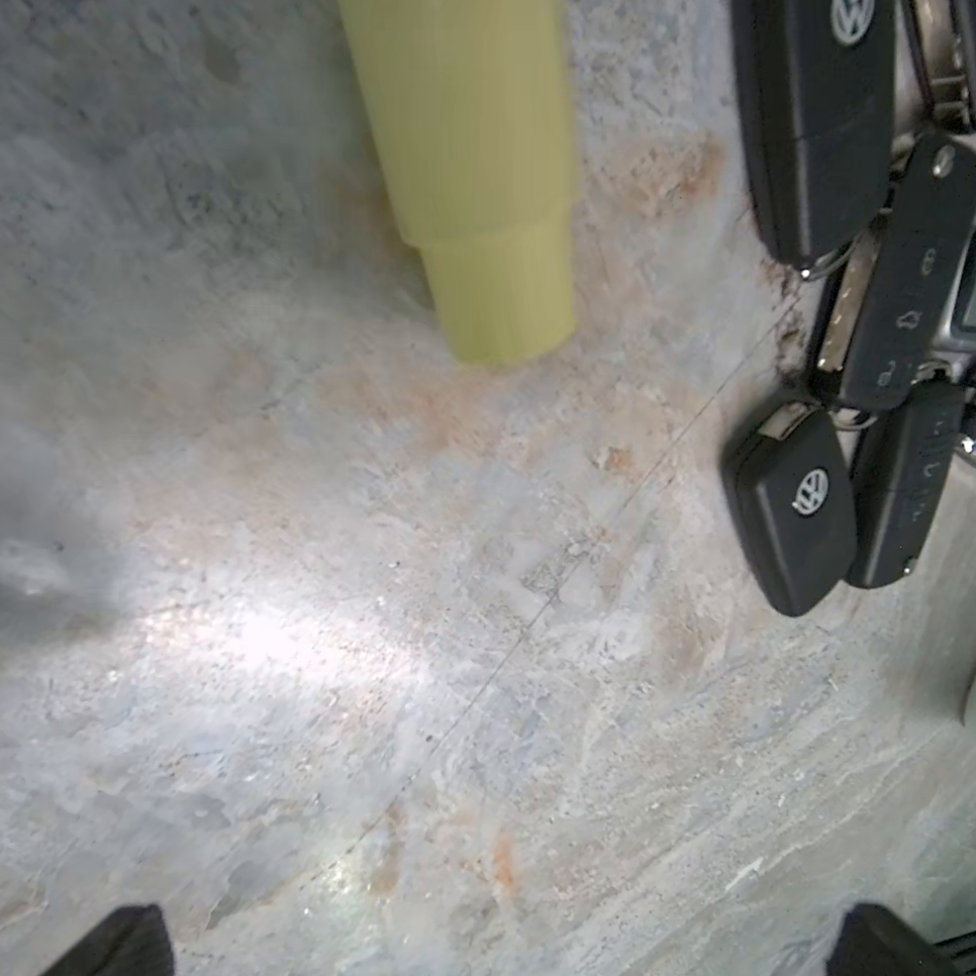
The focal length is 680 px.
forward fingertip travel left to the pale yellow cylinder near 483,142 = 4.9 cm.
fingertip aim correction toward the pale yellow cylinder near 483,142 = 0.1 cm to the left, then 9.3 cm up.
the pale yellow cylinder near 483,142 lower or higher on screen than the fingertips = Higher.
